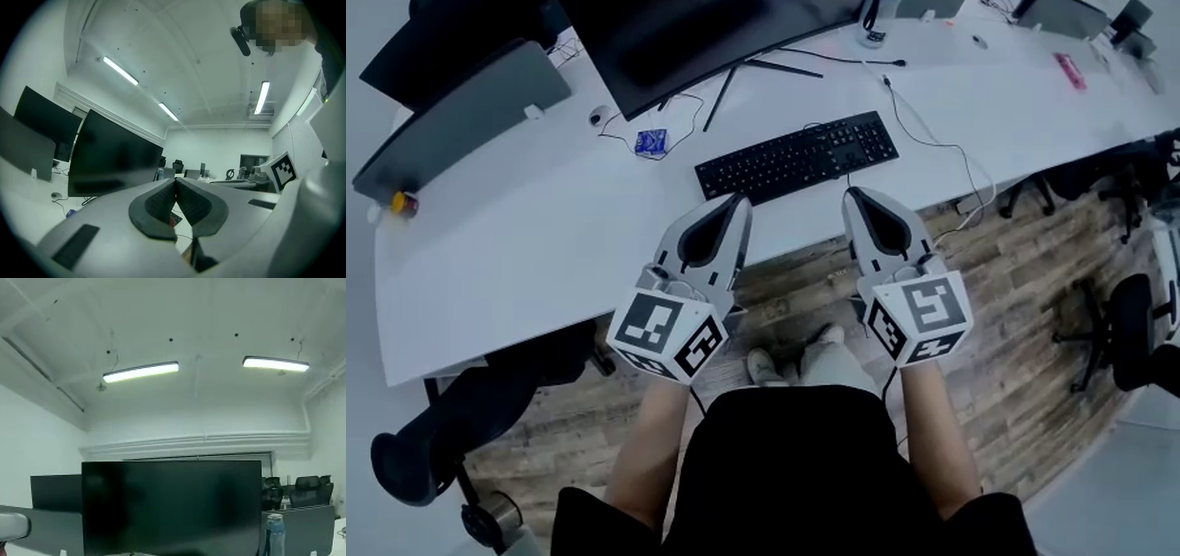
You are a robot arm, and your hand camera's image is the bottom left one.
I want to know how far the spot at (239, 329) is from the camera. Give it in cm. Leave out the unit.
283.0
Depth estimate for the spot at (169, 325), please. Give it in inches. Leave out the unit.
106.2
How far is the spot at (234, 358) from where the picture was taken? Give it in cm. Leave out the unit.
327.8
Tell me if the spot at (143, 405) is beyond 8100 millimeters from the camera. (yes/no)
No.
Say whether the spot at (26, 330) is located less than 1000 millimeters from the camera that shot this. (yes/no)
No.
